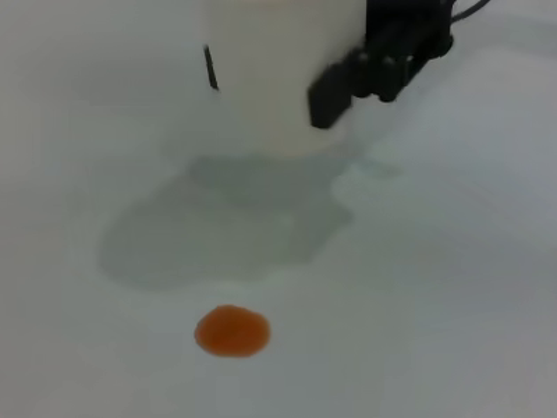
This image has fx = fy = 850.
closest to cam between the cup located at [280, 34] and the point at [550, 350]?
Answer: The cup located at [280, 34]
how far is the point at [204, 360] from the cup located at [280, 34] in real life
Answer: About 13.1 cm
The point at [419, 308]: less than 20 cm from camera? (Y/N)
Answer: N
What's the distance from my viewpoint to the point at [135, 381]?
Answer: About 32.6 cm
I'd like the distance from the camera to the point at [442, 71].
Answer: About 57.7 cm
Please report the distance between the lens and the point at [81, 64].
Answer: About 53.4 cm
